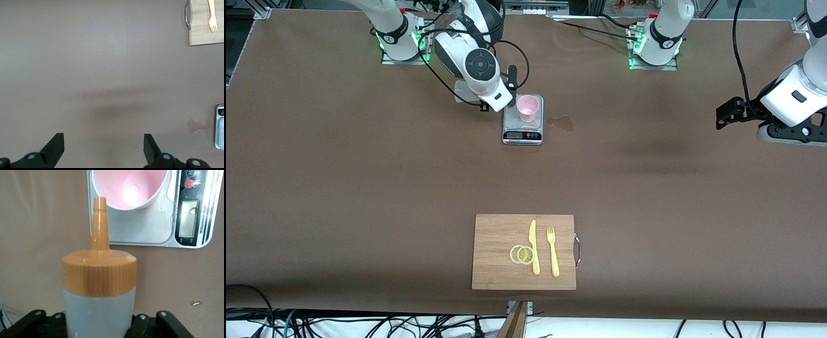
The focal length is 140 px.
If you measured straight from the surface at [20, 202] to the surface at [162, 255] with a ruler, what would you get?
I get 369 millimeters.
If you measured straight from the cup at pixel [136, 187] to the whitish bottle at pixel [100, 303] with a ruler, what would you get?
I get 191 millimeters.
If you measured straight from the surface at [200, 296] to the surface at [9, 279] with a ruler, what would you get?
I get 543 millimeters.
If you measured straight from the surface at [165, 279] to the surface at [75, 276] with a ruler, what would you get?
I get 230 millimeters.
